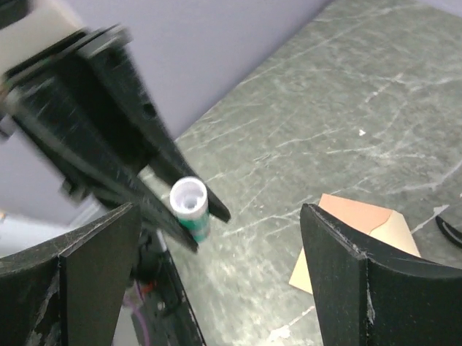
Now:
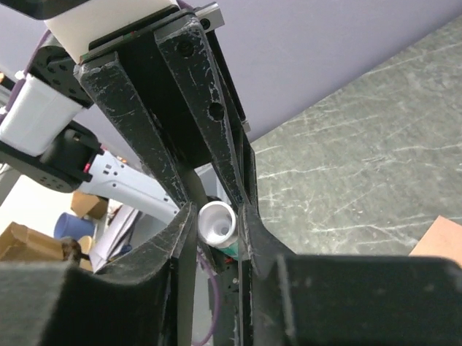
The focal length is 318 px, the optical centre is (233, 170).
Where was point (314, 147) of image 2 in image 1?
[208, 157]
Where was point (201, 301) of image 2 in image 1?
[128, 339]
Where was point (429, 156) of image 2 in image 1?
[305, 146]
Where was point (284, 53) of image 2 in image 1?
[162, 74]
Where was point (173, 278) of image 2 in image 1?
on the gripper
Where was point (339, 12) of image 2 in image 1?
[204, 31]
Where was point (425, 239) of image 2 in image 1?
hidden
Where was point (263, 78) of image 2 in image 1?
hidden
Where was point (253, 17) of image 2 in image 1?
hidden
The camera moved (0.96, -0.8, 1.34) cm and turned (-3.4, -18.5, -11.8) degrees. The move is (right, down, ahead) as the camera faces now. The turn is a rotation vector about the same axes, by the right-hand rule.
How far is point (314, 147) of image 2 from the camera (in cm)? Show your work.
Same point in image 1: (208, 157)
Lens distortion: small
Without the rotation = (208, 157) rotated by (3.4, 18.5, 11.8) degrees = (317, 143)
Shift in y = 143 - 147 = -4 px, too small to triangulate
Depth by eye ≈ 68.3 cm
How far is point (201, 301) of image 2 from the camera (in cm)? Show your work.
Same point in image 1: (128, 339)
Lens distortion: small
Without the rotation = (128, 339) rotated by (3.4, 18.5, 11.8) degrees = (208, 293)
Shift in y = 293 - 301 = -8 px, too small to triangulate
Depth by eye ≈ 64.9 cm
